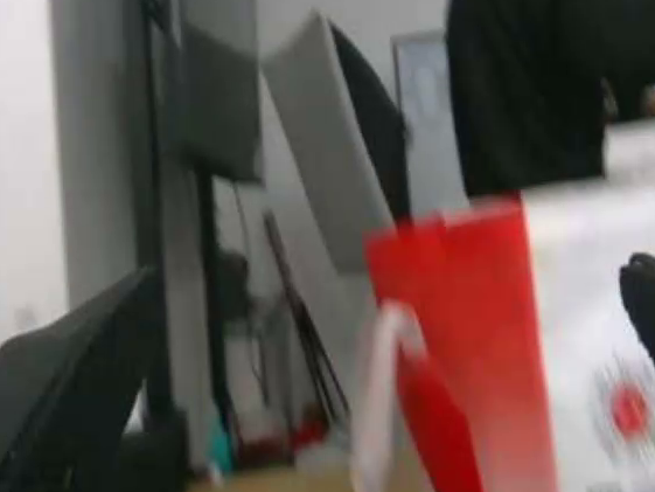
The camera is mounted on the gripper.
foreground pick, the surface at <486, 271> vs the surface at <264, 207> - the surface at <486, 271>
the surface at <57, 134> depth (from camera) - 0.91 metres
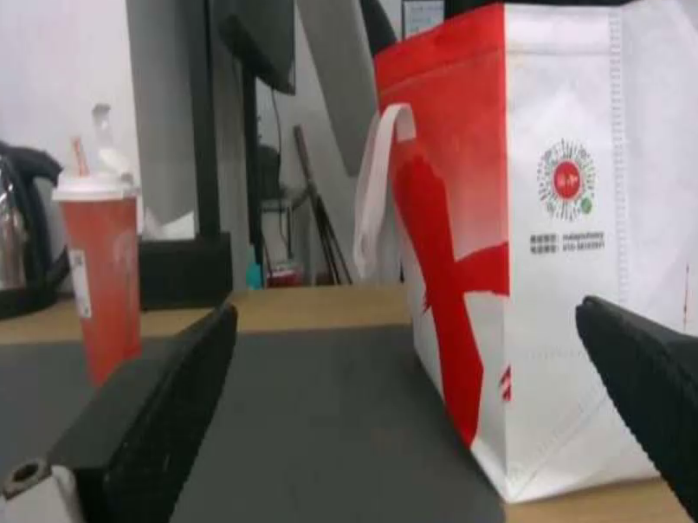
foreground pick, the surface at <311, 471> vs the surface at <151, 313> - the surface at <311, 471>
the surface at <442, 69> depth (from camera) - 0.33 metres
